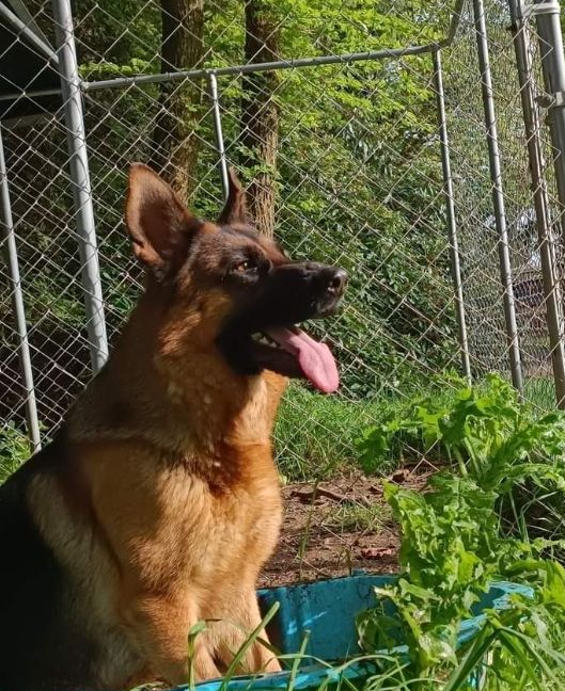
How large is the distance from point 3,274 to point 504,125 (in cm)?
454

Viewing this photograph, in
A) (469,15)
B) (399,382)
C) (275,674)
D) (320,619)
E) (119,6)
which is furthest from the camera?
(119,6)

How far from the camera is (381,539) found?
4.12 metres

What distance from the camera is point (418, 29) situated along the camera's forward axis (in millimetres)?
9714

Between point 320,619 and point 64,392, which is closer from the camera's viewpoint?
point 320,619

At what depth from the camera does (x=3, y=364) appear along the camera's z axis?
22.9ft

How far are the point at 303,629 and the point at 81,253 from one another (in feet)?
6.12

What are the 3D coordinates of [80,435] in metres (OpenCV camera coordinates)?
(-0.50, 0.22, 2.30)

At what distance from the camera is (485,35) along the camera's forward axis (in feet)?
15.1

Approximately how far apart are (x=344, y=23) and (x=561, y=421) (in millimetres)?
7297

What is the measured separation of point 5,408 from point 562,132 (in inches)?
231

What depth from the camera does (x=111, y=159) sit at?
315 inches

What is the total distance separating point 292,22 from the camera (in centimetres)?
879

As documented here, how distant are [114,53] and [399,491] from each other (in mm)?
8419

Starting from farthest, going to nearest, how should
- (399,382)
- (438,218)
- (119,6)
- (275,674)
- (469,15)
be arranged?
(119,6)
(438,218)
(399,382)
(469,15)
(275,674)

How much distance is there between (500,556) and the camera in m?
2.21

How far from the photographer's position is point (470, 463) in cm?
253

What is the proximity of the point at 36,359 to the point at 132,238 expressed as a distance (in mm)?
5418

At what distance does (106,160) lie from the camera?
6.99 meters

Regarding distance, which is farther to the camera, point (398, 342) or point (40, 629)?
point (398, 342)

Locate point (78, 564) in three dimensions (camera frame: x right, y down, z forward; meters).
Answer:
(-0.48, 0.52, 2.20)

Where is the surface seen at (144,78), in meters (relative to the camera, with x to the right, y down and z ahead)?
(-0.78, -1.53, 5.38)

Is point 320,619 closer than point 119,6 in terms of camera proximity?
Yes
